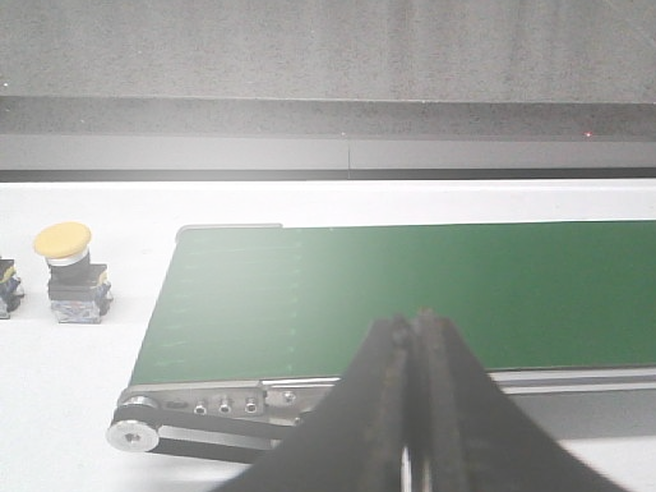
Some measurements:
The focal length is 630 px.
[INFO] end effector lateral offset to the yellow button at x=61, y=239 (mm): left: 248
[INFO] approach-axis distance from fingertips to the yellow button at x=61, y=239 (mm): 333
